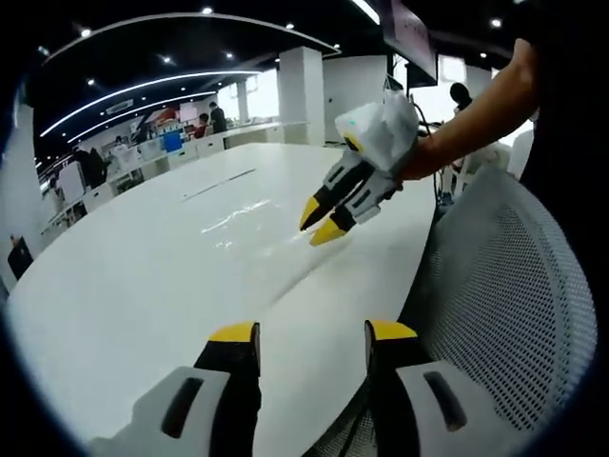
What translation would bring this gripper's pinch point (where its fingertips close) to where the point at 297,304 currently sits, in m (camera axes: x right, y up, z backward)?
(-0.012, -0.037, -0.099)

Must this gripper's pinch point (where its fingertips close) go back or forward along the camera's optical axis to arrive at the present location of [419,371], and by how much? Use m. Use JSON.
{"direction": "back", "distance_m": 0.072}

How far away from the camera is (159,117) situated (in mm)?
3782

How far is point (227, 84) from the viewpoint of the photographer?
4.662m

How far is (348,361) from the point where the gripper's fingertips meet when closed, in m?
0.093

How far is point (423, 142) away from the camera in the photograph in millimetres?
201

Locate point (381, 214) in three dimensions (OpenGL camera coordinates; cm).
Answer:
(14.4, 2.9, -38.9)

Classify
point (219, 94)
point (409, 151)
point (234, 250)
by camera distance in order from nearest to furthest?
1. point (409, 151)
2. point (234, 250)
3. point (219, 94)

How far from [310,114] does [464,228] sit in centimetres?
435.5

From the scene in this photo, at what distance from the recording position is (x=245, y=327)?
0.309 ft

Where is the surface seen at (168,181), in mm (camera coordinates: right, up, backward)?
(-635, 215, -728)

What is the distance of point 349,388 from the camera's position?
0.444 feet

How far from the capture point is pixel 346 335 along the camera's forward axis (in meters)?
0.185

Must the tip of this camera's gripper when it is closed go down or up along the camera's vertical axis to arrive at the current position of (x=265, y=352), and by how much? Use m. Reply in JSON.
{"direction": "down", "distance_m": 0.073}

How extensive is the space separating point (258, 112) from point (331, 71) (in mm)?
2258

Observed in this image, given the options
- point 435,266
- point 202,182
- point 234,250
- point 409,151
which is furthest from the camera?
point 202,182

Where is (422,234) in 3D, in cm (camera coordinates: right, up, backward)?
(20.5, -1.0, -32.4)

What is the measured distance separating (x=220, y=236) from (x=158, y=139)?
2341 mm

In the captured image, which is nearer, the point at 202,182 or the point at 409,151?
the point at 409,151

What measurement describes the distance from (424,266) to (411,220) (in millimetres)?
118

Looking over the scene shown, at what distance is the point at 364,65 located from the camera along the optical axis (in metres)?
3.406

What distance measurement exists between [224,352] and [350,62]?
5.421m

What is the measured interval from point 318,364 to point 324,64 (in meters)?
5.726

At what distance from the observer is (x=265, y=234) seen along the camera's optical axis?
346 millimetres

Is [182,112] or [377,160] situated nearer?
[377,160]

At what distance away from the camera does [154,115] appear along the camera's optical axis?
143.52 inches

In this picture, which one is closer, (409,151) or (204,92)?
(409,151)
